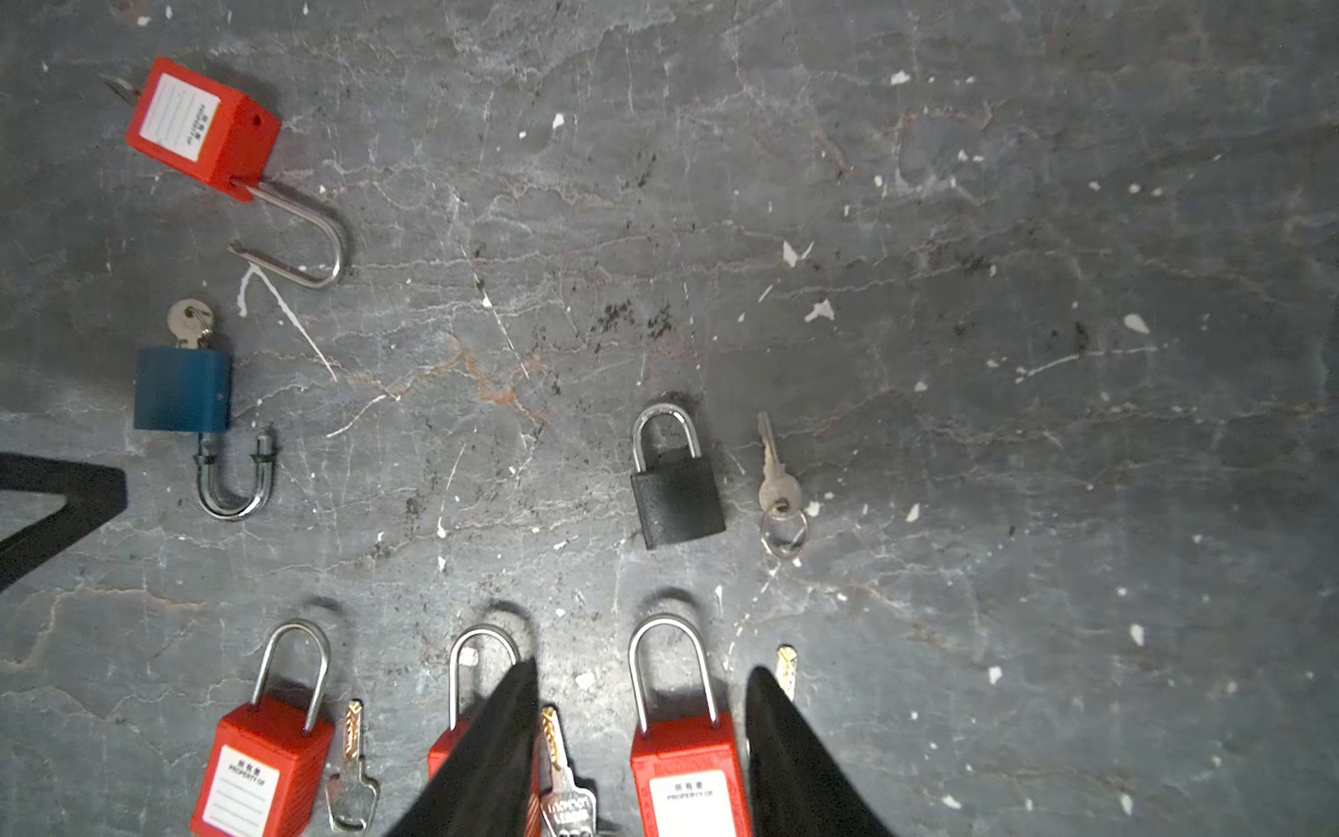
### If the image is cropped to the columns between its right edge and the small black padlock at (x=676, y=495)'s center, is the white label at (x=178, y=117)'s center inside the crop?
no

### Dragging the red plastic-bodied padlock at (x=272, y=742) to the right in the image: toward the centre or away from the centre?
toward the centre

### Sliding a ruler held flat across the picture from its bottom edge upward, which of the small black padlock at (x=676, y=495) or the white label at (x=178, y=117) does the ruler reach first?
the small black padlock

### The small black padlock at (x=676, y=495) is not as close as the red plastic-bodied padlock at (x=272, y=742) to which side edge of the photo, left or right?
left

